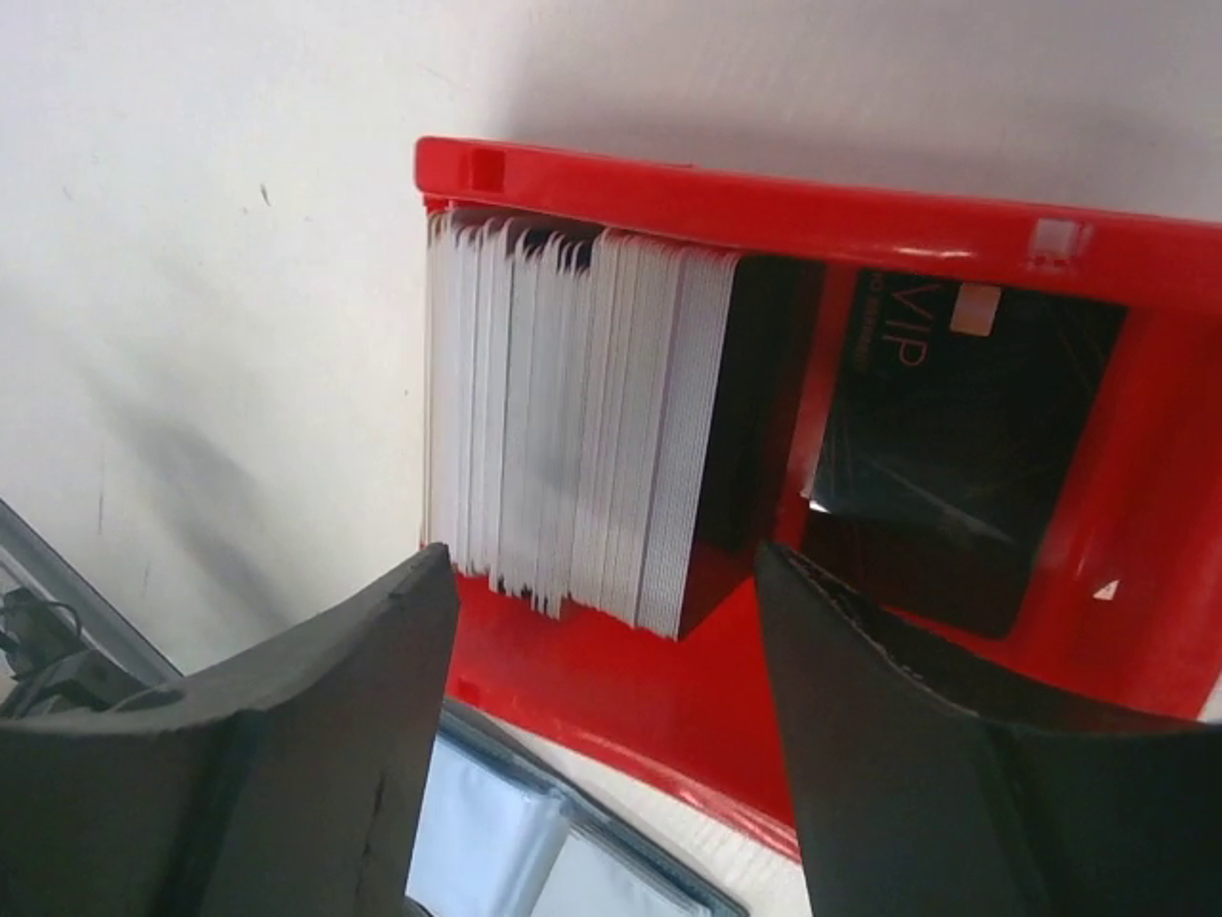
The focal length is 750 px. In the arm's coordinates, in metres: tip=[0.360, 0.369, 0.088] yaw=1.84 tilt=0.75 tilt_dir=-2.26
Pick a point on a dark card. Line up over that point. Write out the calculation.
Dark card: pixel (955, 449)
Where the gripper would land: (631, 523)
Error right in the picture ~ 0.060 m
Error up in the picture ~ 0.011 m
Picture right, in the arm's axes = (cos(yaw), sin(yaw)) = (cos(1.84), sin(1.84)) = (-0.266, 0.964)
Picture up, in the arm's axes = (-sin(yaw), cos(yaw)) = (-0.964, -0.266)
Move = error right * picture right + error up * picture up = 0.060 * (-0.266, 0.964) + 0.011 * (-0.964, -0.266) = (-0.027, 0.055) m
Target = tip + move = (0.360, 0.369) + (-0.027, 0.055) = (0.333, 0.424) m
Length of the move = sqrt((-0.027)**2 + 0.055**2) = 0.061 m
Lined up before moving (within 0.02 m)? 0.061 >= 0.02, so no
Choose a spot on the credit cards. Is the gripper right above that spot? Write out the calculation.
Credit cards: pixel (573, 449)
Where the gripper would land: (631, 523)
Error right in the picture ~ -0.014 m
Error up in the picture ~ 0.015 m
Picture right, in the arm's axes = (cos(yaw), sin(yaw)) = (cos(1.84), sin(1.84)) = (-0.266, 0.964)
Picture up, in the arm's axes = (-sin(yaw), cos(yaw)) = (-0.964, -0.266)
Move = error right * picture right + error up * picture up = -0.014 * (-0.266, 0.964) + 0.015 * (-0.964, -0.266) = (-0.011, -0.017) m
Target = tip + move = (0.360, 0.369) + (-0.011, -0.017) = (0.349, 0.352) m
Length of the move = sqrt((-0.011)**2 + (-0.017)**2) = 0.02025 m
Lined up (within 0.02 m)? 0.02025 >= 0.02, so no
